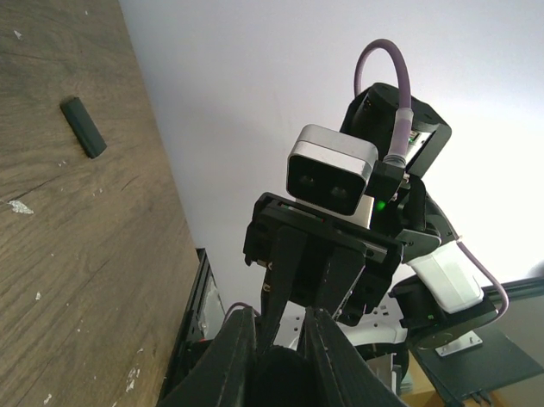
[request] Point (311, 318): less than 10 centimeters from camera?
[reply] yes
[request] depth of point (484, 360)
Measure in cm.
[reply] 79.2 centimeters
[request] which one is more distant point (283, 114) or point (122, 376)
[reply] point (283, 114)
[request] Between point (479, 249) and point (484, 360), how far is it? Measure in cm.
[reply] 26.9 centimeters
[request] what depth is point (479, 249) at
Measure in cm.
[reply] 85.1 centimeters
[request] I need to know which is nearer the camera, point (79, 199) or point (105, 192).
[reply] point (79, 199)
